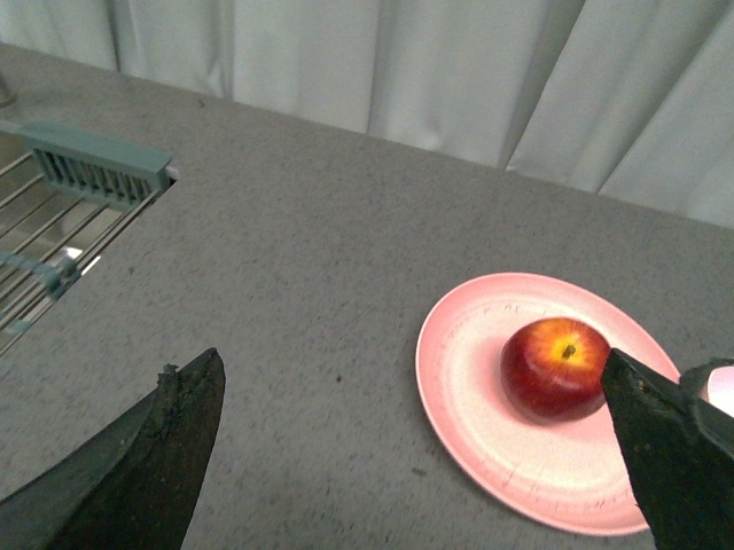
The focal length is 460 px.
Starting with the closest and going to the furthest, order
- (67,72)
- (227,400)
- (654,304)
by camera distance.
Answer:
(227,400) < (654,304) < (67,72)

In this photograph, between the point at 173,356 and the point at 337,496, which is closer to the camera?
the point at 337,496

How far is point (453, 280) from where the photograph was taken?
0.472 meters

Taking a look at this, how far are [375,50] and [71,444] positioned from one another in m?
0.534

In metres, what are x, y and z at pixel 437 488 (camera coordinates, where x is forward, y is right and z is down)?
(0.327, 0.051, 0.148)

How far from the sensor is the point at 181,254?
1.510ft

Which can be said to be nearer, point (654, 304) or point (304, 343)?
point (304, 343)

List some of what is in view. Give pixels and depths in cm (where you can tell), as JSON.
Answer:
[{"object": "plate", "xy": [470, 389], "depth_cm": 37.7}, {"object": "apple", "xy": [554, 366], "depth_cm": 32.1}, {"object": "grey-green wire rack", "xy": [68, 218]}]

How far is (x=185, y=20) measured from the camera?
0.621 m

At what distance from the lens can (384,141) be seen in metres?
0.652

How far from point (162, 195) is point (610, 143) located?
1.796 ft

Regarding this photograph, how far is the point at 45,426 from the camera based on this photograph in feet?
1.087

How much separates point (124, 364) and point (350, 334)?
0.188 metres

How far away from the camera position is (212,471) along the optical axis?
32.0 centimetres

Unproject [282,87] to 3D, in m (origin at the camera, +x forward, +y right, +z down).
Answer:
(0.649, -0.119, -0.276)

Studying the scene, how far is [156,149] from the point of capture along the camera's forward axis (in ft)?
1.874

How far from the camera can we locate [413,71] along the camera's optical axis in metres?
0.584

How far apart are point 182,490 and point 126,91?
75.0 cm
